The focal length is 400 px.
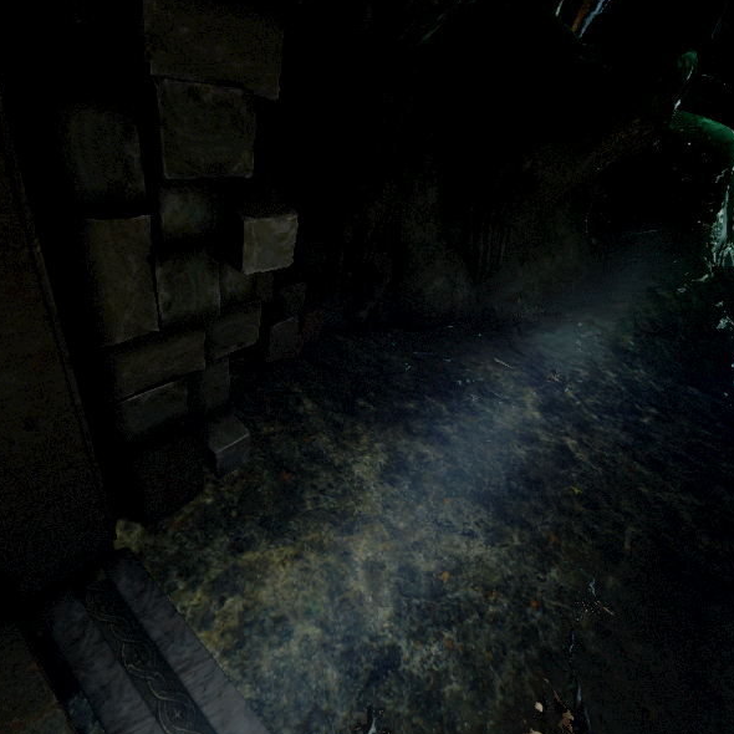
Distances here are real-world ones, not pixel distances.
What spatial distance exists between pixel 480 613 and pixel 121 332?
2801mm

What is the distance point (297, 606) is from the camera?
8.17ft

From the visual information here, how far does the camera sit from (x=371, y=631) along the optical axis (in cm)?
244

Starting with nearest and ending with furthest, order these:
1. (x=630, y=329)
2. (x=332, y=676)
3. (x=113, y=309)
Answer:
(x=113, y=309), (x=332, y=676), (x=630, y=329)

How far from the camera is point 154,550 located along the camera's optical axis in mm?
2500

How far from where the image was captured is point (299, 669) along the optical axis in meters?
2.23

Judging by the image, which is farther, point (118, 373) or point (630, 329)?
point (630, 329)

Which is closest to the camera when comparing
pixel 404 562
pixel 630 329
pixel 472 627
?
pixel 472 627

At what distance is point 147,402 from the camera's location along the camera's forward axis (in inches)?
91.0

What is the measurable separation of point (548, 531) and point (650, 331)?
20.3 ft

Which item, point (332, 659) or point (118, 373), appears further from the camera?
point (332, 659)

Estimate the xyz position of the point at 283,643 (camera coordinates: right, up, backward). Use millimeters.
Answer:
(-497, -1632, -2317)

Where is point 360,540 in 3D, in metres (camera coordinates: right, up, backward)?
(-0.05, -1.28, -2.91)

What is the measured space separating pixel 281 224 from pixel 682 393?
22.7 feet

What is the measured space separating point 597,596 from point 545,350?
4.39 m

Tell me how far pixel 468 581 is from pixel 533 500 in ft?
3.70

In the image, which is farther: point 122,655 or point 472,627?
point 472,627

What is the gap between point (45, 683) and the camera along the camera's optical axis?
6.14 feet

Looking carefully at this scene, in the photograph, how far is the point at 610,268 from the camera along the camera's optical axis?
30.4 ft

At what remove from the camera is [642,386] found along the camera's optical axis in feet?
20.2

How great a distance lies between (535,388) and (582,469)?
1504 mm

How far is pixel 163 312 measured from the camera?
2.10 meters

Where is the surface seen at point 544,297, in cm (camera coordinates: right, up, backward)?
(358, 139, -812)
